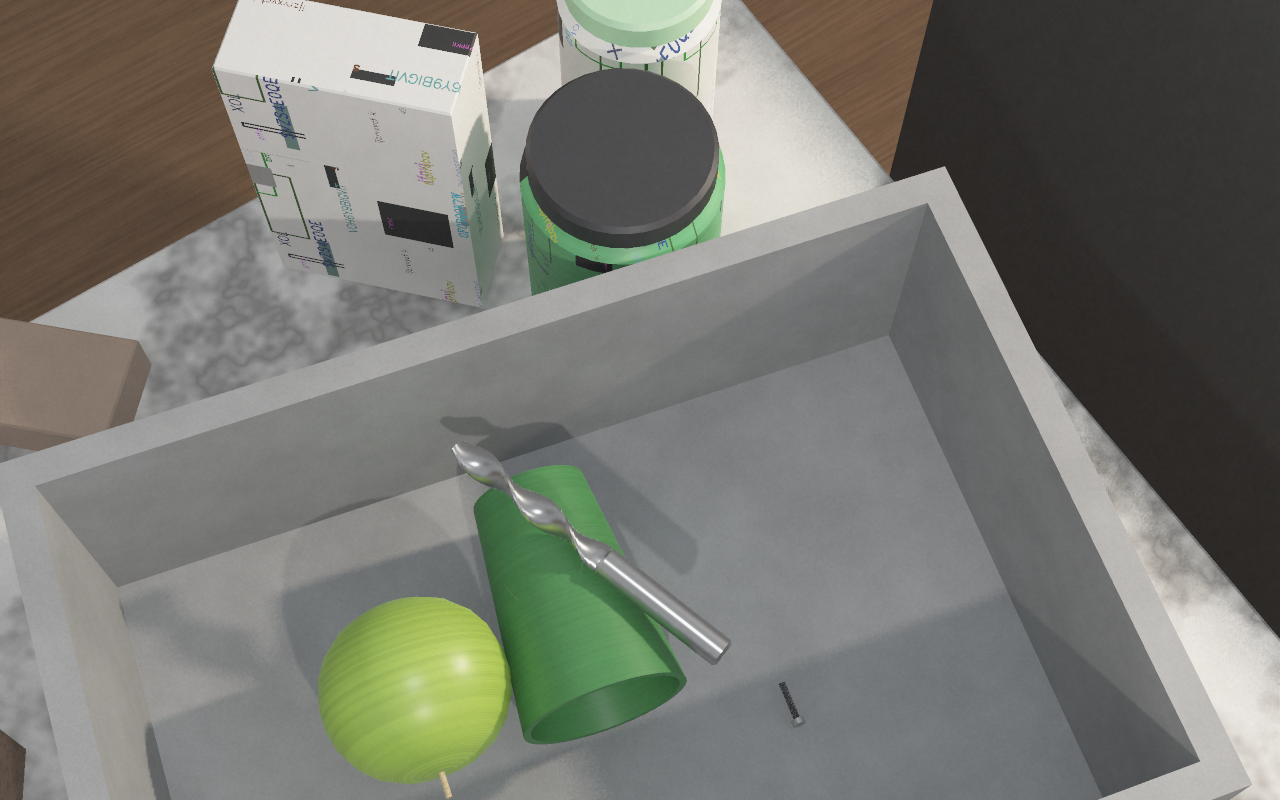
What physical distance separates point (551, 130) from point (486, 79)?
18.4cm

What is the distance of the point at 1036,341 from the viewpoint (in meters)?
1.260

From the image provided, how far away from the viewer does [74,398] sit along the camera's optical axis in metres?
0.777

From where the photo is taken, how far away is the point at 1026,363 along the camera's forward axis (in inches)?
26.87

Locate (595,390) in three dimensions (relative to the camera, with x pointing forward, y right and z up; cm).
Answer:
(75.9, -1.9, 0.4)

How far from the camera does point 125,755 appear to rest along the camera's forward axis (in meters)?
0.666

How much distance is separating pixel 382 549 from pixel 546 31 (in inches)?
49.07

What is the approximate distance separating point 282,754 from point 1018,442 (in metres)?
0.320

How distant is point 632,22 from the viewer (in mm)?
713

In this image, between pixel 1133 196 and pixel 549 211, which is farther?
pixel 1133 196

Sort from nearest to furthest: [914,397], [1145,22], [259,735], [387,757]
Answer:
[387,757] < [259,735] < [914,397] < [1145,22]

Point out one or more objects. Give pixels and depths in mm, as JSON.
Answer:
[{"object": "bolt", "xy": [791, 706], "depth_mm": 743}, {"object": "jar", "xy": [617, 176], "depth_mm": 695}]

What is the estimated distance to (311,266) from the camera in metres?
0.825

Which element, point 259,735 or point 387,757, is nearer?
point 387,757

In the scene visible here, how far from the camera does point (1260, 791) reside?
737mm

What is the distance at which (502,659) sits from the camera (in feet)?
2.299

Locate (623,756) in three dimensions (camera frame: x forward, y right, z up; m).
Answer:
(0.738, -0.007, -0.145)

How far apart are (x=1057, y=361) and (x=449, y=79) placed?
26.54 inches
